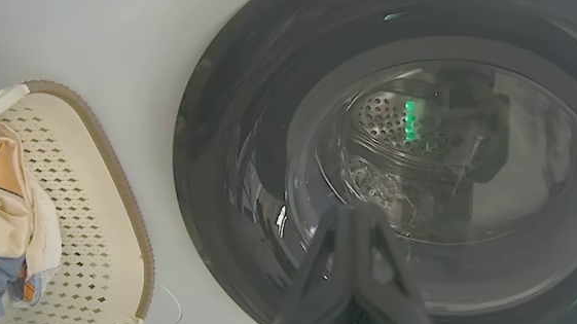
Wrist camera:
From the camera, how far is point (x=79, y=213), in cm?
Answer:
It's about 54.1 centimeters away.
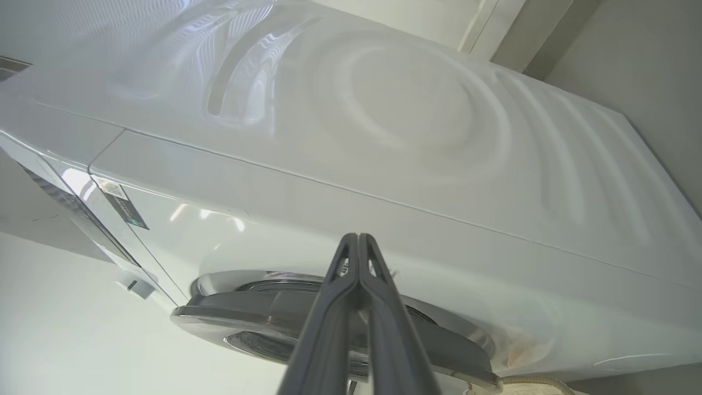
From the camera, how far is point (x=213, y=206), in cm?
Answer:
It's about 19.6 centimeters away.
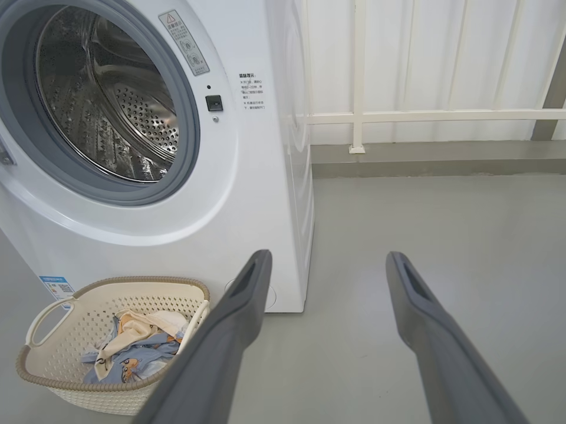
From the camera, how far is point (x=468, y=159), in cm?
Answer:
It's about 106.0 centimeters away.
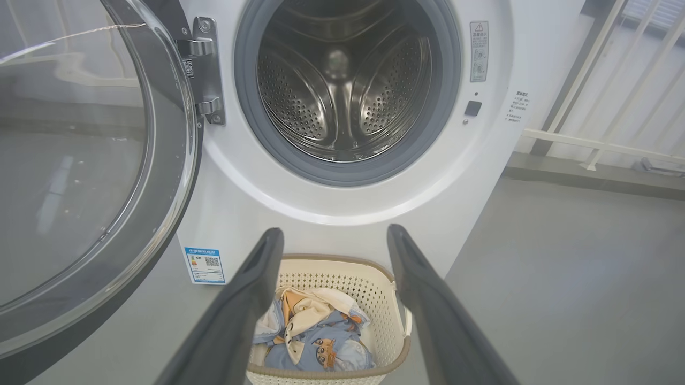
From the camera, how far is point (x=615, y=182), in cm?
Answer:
It's about 129.8 centimeters away.
